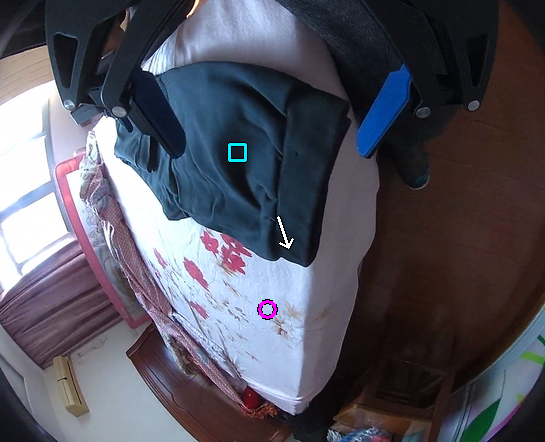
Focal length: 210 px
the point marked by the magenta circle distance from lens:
32.8 cm
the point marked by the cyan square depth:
18.7 cm
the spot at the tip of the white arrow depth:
19.5 cm
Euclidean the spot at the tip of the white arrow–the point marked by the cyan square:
10.0 cm
